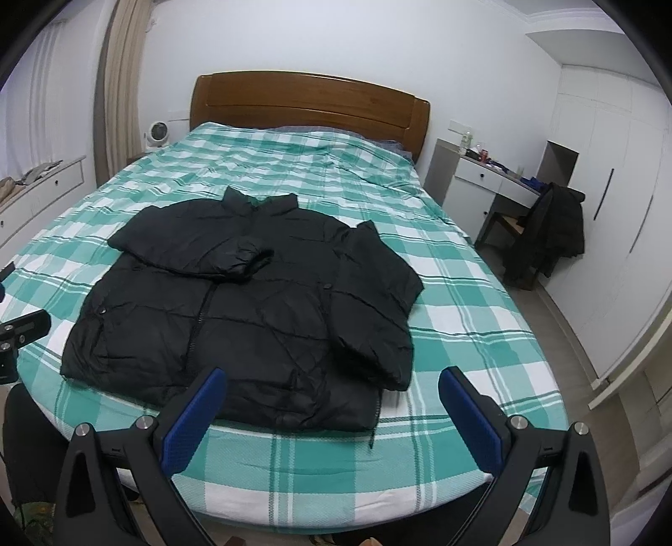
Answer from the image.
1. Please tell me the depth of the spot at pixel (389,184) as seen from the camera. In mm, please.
The depth is 1185 millimetres.
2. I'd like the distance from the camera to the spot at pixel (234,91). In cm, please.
It's about 147.7 centimetres away.
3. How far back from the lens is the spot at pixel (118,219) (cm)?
Its depth is about 56.1 centimetres.
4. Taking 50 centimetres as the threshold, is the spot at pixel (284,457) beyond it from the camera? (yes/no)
no
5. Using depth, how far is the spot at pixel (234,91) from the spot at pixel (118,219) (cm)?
Around 163.6 centimetres.
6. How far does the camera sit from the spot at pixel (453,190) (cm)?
Roughly 165.5 centimetres.
